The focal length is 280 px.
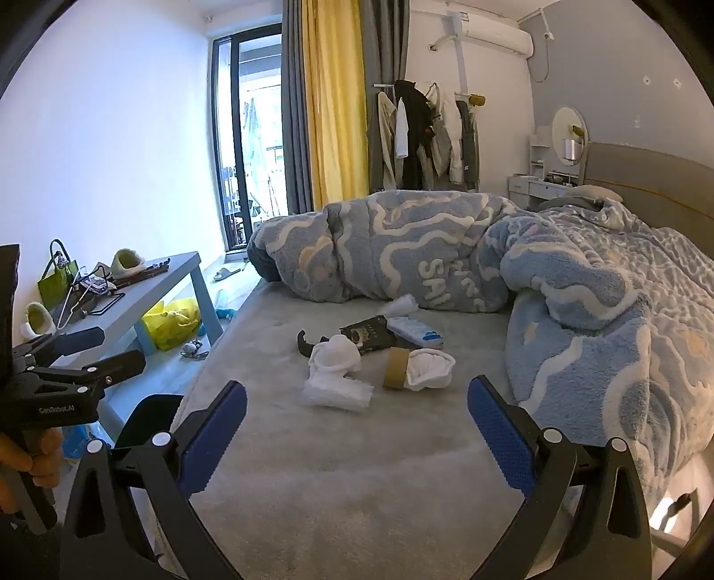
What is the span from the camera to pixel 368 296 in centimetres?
51.2

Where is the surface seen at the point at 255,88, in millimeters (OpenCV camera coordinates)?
(-927, -1939, 1811)

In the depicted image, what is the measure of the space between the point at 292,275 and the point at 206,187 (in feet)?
6.746

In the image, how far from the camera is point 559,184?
5.186ft

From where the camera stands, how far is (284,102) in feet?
5.288

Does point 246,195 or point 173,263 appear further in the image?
point 246,195

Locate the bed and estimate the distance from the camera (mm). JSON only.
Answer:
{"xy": [335, 468], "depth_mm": 205}

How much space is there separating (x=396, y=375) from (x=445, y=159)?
6.782 feet

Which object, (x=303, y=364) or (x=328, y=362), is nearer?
(x=328, y=362)

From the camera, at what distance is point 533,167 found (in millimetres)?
1948

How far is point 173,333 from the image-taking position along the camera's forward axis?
113.9 centimetres

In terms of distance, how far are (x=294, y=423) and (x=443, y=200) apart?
50.1 cm

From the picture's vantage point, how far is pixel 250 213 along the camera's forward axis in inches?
91.61

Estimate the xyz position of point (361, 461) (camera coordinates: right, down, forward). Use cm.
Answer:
(0.4, 14.1, 21.1)

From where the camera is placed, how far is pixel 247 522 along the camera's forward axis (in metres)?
0.154

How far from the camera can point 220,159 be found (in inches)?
80.28

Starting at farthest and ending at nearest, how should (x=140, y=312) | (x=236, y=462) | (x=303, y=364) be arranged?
(x=140, y=312) → (x=303, y=364) → (x=236, y=462)

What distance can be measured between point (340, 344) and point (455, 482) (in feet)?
0.635
